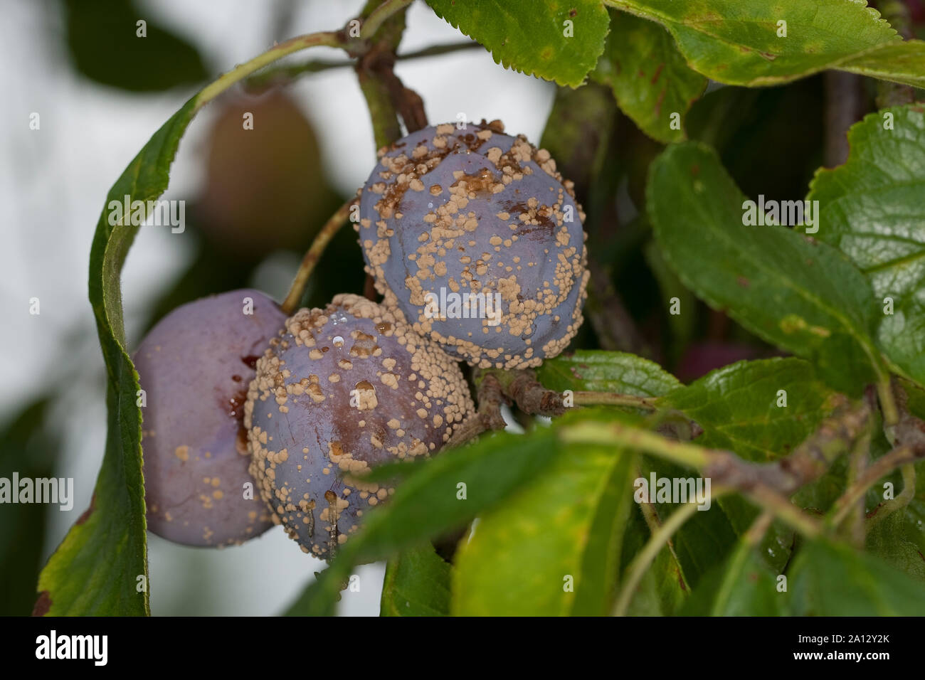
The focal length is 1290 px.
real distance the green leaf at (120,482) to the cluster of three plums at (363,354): 42 millimeters
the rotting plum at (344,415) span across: 35 millimeters
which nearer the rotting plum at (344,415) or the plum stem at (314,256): the rotting plum
